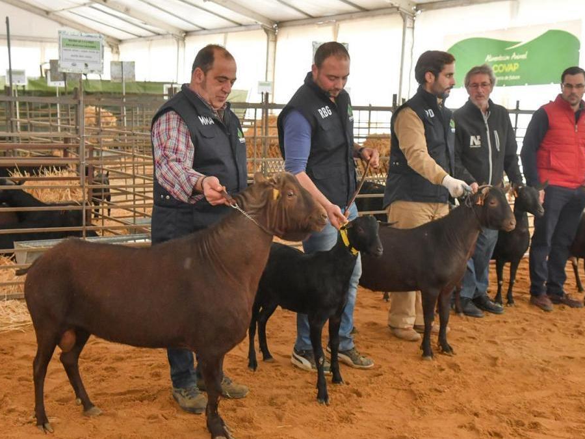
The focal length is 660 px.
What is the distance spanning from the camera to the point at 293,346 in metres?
5.16

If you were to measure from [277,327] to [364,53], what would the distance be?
16244mm

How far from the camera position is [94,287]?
3.26 meters

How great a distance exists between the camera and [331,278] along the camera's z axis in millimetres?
4147

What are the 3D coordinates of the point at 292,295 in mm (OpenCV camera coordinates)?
(-3, 498, 4307)

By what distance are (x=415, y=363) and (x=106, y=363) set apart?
222cm

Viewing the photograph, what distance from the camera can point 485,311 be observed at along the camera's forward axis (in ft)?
21.0

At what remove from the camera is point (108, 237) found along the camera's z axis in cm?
702

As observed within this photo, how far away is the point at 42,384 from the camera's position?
11.4 feet

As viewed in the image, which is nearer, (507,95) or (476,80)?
(476,80)

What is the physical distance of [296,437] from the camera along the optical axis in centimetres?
354

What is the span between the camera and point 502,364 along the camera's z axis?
4.90 m

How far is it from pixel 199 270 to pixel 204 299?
6.0 inches

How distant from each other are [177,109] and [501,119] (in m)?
3.59

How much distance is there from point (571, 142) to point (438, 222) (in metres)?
2.07

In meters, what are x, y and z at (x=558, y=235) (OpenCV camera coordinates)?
(2.69, 0.16, 6.75)

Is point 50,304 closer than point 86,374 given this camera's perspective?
Yes

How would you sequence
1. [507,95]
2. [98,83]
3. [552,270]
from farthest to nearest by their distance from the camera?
1. [98,83]
2. [507,95]
3. [552,270]

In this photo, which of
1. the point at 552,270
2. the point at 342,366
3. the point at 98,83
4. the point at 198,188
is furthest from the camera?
the point at 98,83

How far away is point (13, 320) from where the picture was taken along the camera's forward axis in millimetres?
5514

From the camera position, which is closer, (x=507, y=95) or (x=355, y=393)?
(x=355, y=393)

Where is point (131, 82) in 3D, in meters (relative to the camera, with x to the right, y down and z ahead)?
(-4.73, -4.01, 19.19)

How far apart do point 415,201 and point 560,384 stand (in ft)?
5.49
